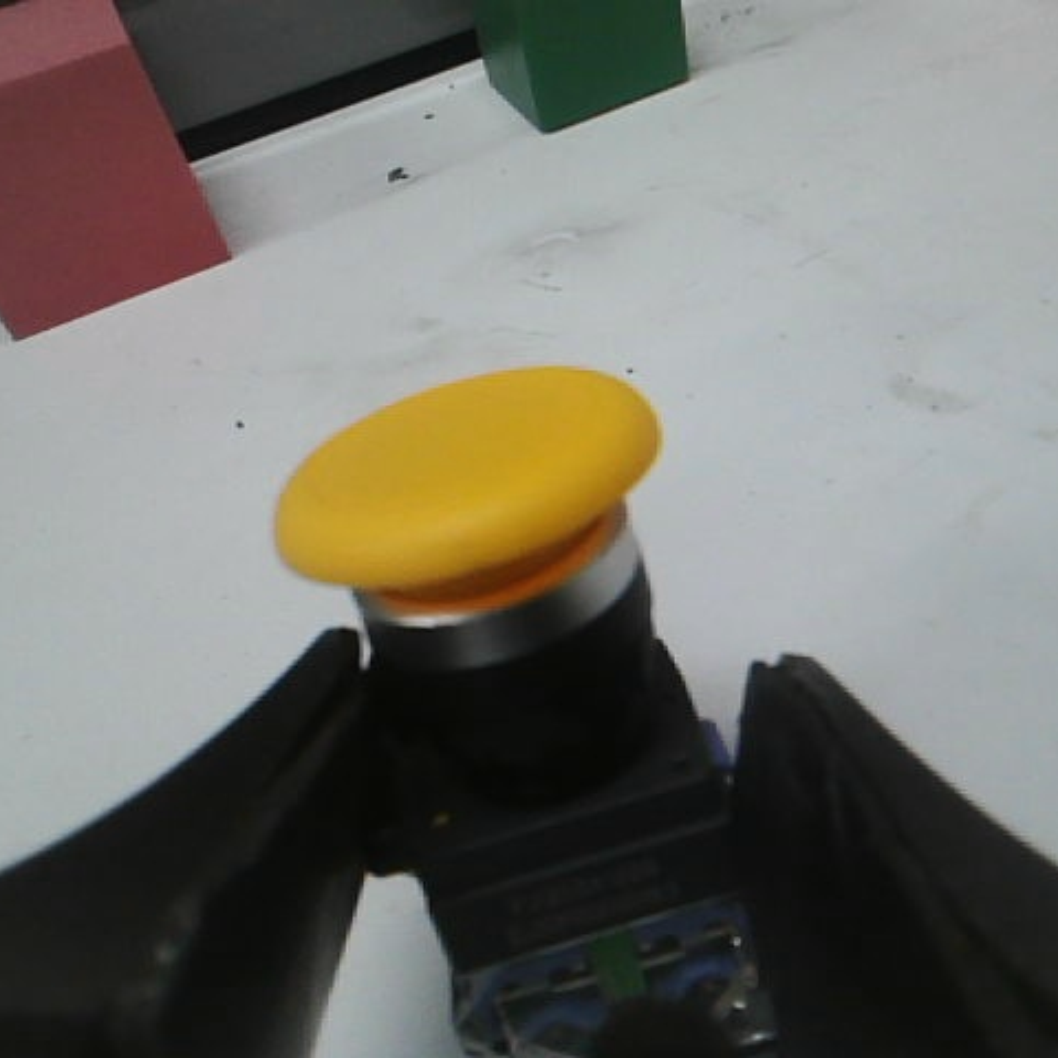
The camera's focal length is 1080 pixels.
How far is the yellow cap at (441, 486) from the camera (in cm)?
10.4
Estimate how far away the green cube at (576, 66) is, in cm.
32.9
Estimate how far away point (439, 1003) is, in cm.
14.1
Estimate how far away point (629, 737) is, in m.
0.109
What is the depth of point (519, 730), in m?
0.104
